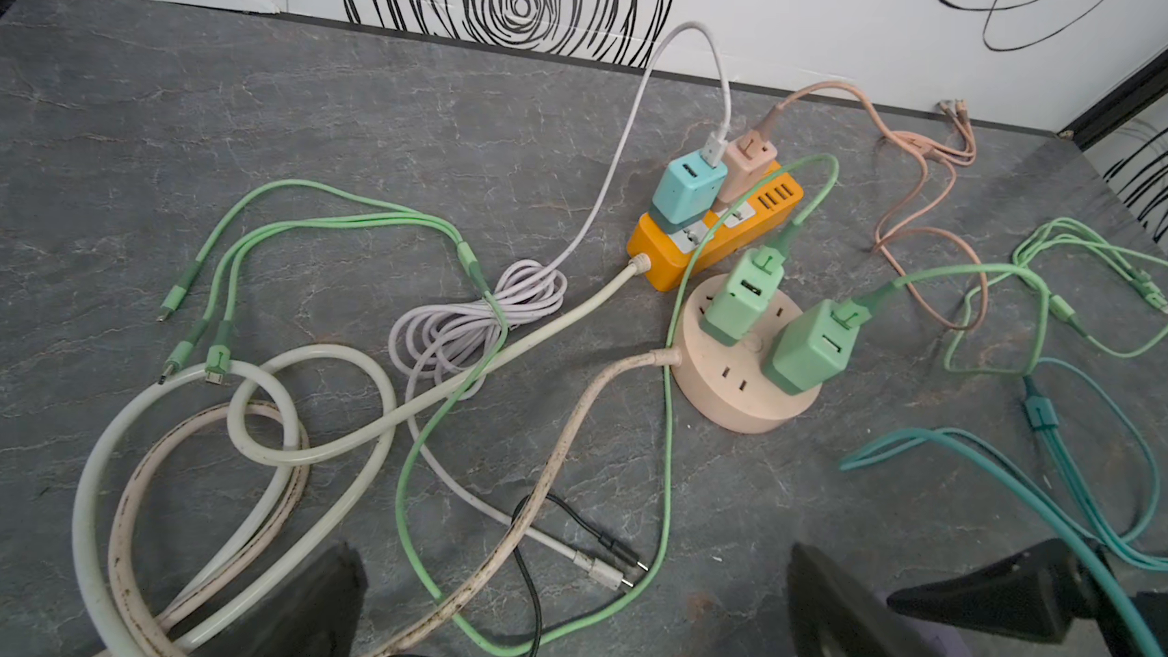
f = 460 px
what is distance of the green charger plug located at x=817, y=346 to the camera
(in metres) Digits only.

0.256

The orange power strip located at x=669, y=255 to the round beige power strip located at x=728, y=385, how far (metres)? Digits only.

0.093

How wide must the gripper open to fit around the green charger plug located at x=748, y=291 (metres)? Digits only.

0.027

